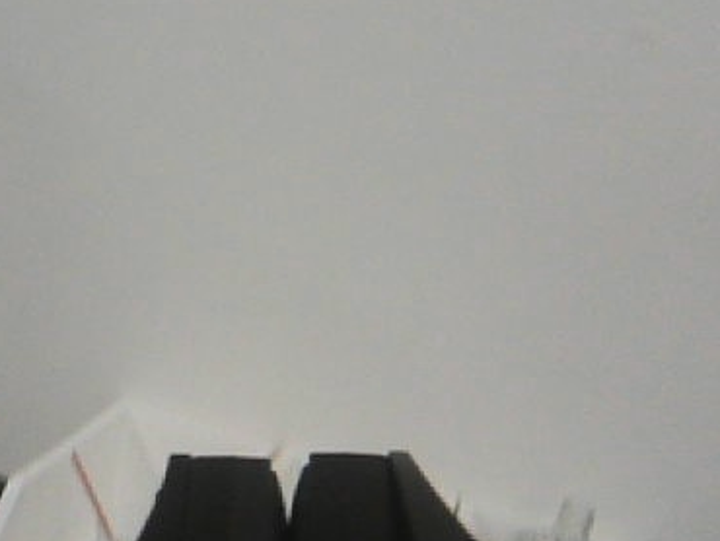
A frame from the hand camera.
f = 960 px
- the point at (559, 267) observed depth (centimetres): 77.8
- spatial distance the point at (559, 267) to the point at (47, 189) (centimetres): 45.1
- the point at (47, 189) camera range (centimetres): 85.1
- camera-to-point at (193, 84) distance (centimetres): 80.9
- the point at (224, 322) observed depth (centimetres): 84.2
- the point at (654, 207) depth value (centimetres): 75.8
